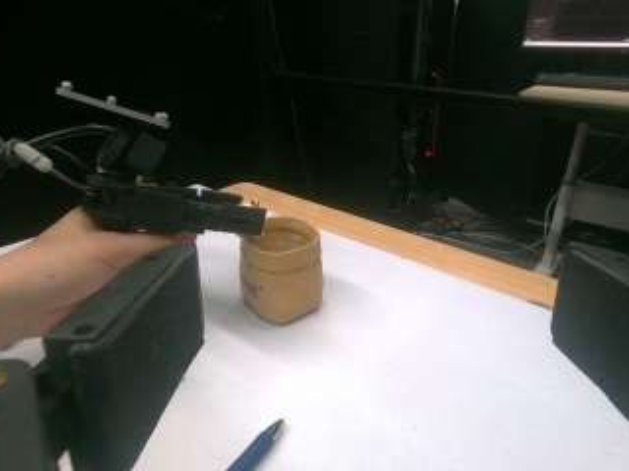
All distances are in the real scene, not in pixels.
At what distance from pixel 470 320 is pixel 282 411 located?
7.67 inches

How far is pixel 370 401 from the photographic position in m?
0.312

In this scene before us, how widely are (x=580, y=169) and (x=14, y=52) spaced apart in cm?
190.5

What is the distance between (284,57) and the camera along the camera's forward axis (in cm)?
151.6

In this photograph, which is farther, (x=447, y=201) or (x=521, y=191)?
(x=447, y=201)

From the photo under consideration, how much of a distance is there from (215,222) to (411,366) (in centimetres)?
19.4

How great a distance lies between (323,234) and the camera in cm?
55.8

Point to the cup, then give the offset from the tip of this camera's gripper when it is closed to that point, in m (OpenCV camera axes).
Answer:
(282, 269), offset (-0.041, 0.023, 0.255)

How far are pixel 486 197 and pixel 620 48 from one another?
75.4cm

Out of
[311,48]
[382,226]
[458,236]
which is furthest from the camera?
[458,236]

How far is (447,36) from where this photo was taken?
1934mm

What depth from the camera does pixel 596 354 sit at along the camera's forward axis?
3.18 inches

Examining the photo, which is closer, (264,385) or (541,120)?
(264,385)

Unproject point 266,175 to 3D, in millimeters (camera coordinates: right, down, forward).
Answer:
(-180, -226, 1623)

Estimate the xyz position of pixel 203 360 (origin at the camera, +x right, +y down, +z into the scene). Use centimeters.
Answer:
(-9.1, 10.3, 35.5)

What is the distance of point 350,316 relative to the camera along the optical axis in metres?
0.403

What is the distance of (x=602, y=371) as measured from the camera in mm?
80

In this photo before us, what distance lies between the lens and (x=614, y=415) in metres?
0.292
